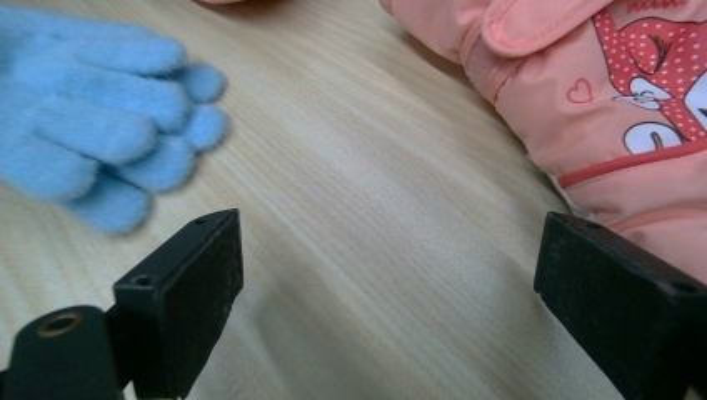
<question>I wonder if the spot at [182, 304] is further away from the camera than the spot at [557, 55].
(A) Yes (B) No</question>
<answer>B</answer>
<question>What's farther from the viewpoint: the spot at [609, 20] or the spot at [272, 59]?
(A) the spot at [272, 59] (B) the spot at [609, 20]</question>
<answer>A</answer>
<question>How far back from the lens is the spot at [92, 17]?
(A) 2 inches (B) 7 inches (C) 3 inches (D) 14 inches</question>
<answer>B</answer>
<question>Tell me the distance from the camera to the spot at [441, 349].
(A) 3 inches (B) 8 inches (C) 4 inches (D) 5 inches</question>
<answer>C</answer>
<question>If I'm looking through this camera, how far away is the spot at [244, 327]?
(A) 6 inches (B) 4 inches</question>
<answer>B</answer>
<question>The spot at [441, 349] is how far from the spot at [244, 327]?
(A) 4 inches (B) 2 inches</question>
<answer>B</answer>
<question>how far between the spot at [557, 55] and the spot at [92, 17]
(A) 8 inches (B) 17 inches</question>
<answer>A</answer>
